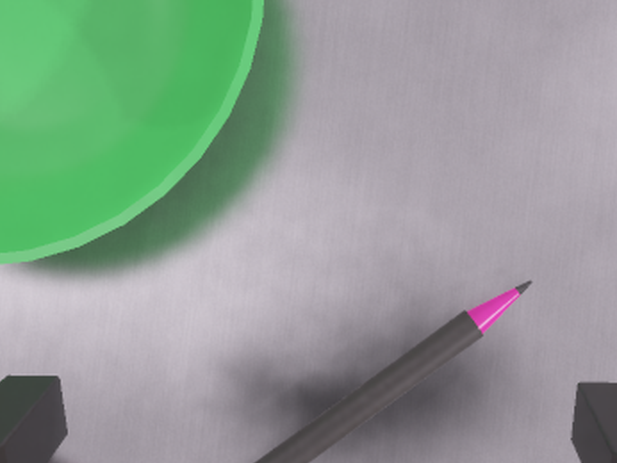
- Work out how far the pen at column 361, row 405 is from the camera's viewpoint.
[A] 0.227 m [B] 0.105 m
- [A] 0.227 m
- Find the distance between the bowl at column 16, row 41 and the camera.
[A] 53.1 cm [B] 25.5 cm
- [B] 25.5 cm
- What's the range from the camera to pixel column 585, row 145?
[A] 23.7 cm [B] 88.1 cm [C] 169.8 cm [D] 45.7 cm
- [A] 23.7 cm
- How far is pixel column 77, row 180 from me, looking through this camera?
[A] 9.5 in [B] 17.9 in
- [A] 9.5 in
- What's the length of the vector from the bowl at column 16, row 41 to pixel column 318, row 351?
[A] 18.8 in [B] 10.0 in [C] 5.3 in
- [C] 5.3 in
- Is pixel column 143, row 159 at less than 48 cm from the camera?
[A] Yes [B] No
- [A] Yes
